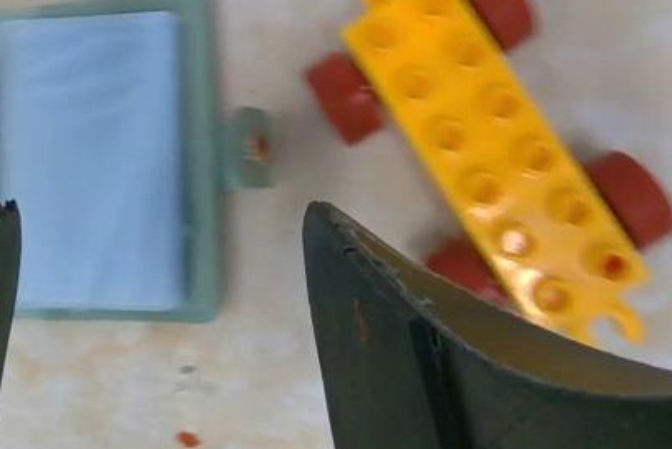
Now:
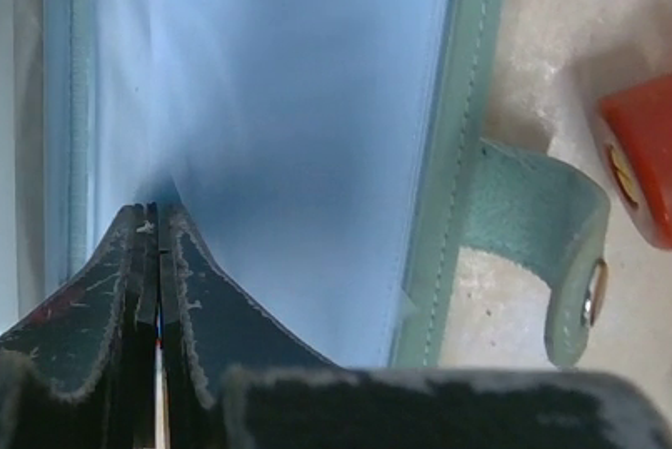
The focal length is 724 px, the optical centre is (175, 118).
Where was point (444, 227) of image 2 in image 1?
[243, 169]
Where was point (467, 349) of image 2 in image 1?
[279, 256]
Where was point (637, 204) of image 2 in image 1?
[329, 119]
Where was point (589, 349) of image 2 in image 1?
hidden
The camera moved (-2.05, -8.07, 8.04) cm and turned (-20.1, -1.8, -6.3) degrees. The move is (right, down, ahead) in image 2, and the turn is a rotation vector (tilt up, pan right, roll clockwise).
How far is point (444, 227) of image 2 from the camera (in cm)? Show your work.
Match in image 1: (243, 169)
Lens distortion: small
Corrected for the turn = (243, 169) rotated by (20.1, 1.8, 6.3) degrees = (277, -81)
Disparity in y = -81 - 227 = -308 px
Pixels from centre = -81 - 118 = -199 px
Depth = (focal length * move down - pixels from centre * move ahead) / disparity = (724 * (-8.07) - (-199) * 8.04) / (-308) = (-5842.68 - (-1599.96)) / (-308) = -4242.72 / (-308) = 13.8 cm
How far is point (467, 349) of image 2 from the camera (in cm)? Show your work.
Match in image 1: (279, 256)
Lens distortion: small
Corrected for the turn = (279, 256) rotated by (20.1, 1.8, 6.3) degrees = (300, 12)
Disparity in y = 12 - 349 = -337 px
Pixels from centre = 12 - 118 = -106 px
Depth = (focal length * move down - pixels from centre * move ahead) / disparity = (724 * (-8.07) - (-106) * 8.04) / (-337) = (-5842.68 - (-852.24)) / (-337) = -4990.44 / (-337) = 14.8 cm
